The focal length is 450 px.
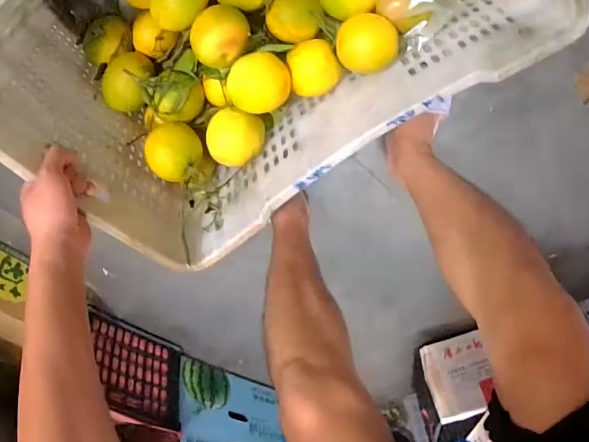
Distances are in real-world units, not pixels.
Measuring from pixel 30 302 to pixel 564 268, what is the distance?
1270 mm

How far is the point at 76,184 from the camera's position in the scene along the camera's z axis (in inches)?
18.16

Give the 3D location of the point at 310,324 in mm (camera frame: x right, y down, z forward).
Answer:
(18, 132, 562)

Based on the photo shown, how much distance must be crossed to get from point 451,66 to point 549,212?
0.691 meters

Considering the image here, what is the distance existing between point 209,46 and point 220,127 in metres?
0.106

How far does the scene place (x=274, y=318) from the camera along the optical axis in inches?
22.93

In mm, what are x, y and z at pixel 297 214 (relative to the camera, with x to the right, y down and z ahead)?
(5, -11, 767)

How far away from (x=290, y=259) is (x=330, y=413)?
0.296 metres

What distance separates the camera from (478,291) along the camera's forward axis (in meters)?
0.465

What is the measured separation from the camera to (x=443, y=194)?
584mm

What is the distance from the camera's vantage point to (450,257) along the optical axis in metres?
0.542

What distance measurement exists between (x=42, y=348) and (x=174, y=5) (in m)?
0.405

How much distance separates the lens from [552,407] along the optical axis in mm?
328

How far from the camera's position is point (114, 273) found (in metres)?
1.017

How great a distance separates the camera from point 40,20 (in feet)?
1.658

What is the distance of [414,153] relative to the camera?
709 mm

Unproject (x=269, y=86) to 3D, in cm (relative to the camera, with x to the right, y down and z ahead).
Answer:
(-3.3, -15.4, 50.1)
